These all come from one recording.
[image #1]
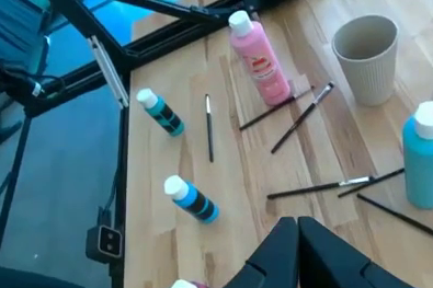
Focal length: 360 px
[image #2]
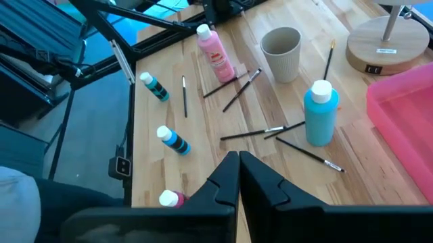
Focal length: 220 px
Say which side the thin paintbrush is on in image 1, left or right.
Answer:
Right.
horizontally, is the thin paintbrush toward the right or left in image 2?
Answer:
Right.
